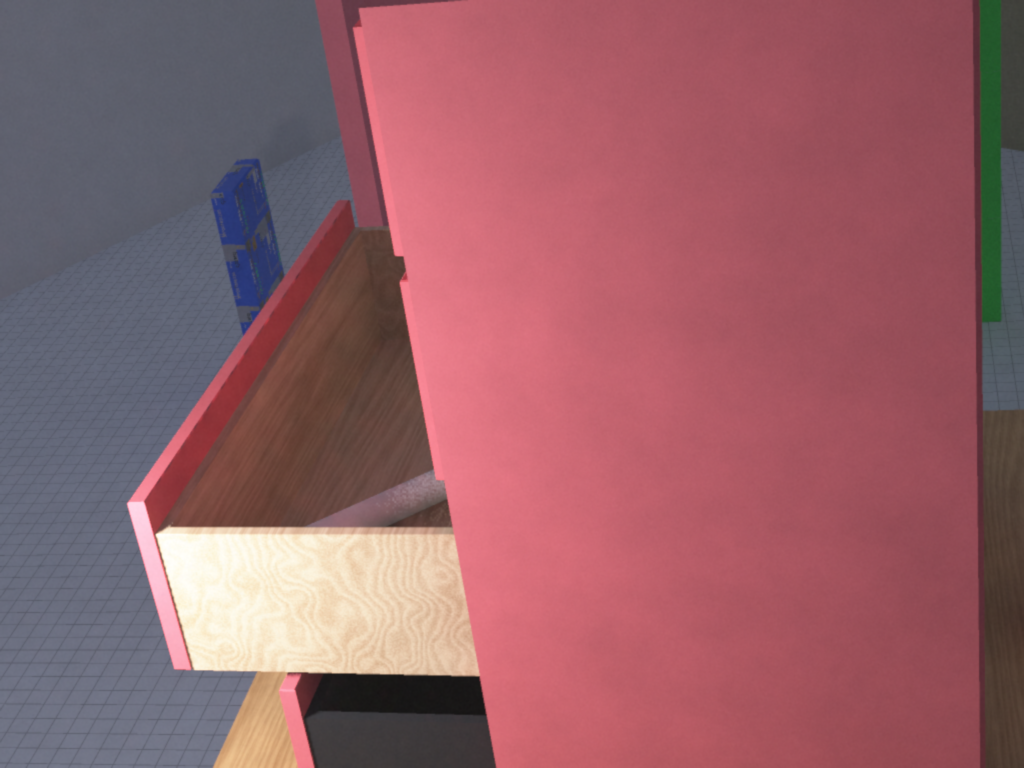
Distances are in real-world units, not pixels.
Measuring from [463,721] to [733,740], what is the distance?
187mm

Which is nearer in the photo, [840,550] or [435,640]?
[840,550]

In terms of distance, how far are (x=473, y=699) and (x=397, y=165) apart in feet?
1.83

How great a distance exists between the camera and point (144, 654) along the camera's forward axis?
10.131ft

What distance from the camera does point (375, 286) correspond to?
158.6cm

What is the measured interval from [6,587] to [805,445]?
261.5 cm

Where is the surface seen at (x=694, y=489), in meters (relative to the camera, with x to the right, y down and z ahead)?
(0.107, 0.062, 1.035)

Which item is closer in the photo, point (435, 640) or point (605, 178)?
point (605, 178)

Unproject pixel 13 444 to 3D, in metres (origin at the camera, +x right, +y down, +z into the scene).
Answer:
(-1.088, 0.132, 3.837)

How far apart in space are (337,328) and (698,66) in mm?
650

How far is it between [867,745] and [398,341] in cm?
65.5

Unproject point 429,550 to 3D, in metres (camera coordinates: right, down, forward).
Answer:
(-0.053, 0.106, 1.122)

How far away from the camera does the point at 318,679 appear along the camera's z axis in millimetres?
1248

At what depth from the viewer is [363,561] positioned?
113.8 cm

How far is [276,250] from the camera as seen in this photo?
3.80m

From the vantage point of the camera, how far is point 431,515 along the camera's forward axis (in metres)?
1.34

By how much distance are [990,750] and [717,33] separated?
0.64 m

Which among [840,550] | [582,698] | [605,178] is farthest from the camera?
[582,698]

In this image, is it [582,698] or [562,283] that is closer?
[562,283]

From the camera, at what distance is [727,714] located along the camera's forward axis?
1.11 meters

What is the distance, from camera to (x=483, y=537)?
1.08 metres

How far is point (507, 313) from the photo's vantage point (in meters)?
1.00

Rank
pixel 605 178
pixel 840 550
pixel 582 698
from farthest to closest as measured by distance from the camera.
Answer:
pixel 582 698 > pixel 840 550 > pixel 605 178
